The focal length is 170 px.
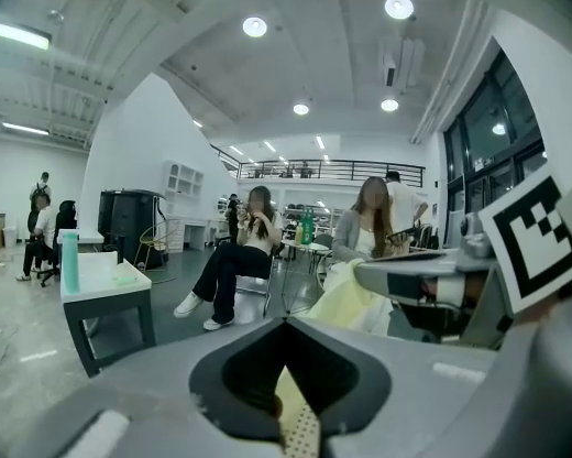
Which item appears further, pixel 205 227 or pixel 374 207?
pixel 205 227

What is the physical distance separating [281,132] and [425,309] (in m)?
6.81

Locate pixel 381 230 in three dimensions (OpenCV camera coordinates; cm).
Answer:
(62.6, 0.7, 101.5)

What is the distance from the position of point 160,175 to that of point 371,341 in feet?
12.53

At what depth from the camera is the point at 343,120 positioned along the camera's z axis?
5058 mm

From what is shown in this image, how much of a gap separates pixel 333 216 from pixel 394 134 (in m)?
3.59

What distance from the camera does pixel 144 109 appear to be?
206.9cm

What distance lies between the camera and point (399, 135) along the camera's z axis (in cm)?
468.1

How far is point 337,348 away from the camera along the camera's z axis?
0.06m

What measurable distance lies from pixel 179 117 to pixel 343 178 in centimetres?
514.6

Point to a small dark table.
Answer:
(105,283)

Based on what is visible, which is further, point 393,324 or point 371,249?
point 393,324

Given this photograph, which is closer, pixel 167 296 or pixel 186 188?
pixel 167 296

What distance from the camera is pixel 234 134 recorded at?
20.046ft

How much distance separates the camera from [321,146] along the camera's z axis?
235.79 inches

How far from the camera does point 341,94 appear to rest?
4.24 metres

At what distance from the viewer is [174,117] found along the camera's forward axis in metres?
2.75

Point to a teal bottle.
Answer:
[69, 261]

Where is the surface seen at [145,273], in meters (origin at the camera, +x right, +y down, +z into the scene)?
(-1.770, 0.553, 1.674)
